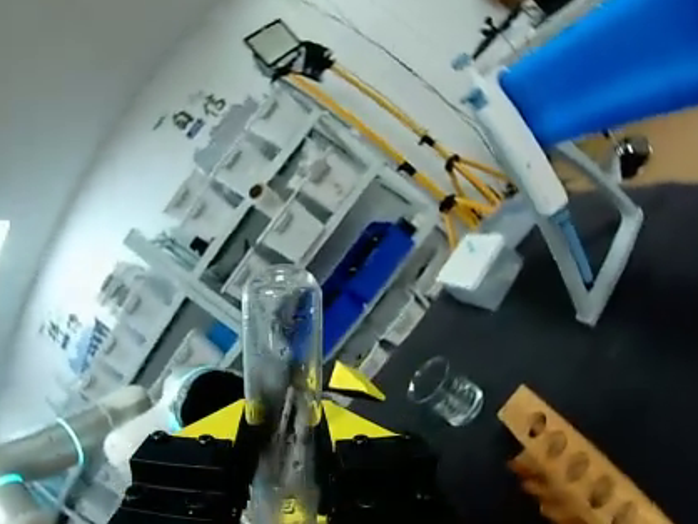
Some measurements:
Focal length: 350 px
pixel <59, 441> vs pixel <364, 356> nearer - pixel <59, 441>
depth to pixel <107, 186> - 208 centimetres
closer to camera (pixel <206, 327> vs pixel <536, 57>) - pixel <536, 57>
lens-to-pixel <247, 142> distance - 174 centimetres
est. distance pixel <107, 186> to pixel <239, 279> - 136 centimetres
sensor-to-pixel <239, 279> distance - 179 centimetres
